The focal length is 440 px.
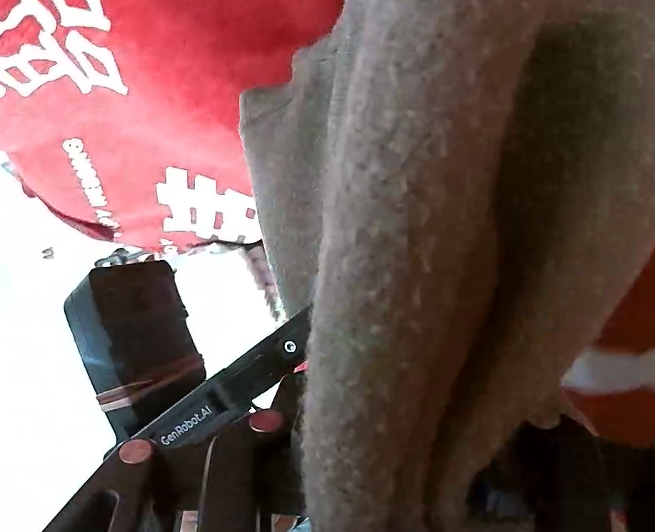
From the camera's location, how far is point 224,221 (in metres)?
0.822

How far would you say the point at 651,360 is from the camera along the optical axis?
13.6cm

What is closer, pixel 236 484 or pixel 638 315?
pixel 236 484

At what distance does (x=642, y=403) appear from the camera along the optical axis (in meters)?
0.142

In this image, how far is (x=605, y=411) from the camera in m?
0.162

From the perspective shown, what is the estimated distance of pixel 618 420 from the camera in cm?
15.5

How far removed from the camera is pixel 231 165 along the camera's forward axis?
0.548 metres

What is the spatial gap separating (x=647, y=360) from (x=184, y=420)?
0.190m

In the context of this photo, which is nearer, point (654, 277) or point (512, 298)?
point (512, 298)

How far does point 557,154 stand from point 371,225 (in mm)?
37

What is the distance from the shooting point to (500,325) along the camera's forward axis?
0.074m

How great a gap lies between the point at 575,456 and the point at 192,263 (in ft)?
3.284

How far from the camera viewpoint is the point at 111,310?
0.727 feet

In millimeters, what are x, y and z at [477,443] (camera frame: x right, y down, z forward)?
(27, 34, 75)

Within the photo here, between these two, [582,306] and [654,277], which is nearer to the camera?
[582,306]

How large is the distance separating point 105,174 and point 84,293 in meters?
0.493

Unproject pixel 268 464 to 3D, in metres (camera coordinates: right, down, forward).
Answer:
(-0.013, 0.040, 0.082)
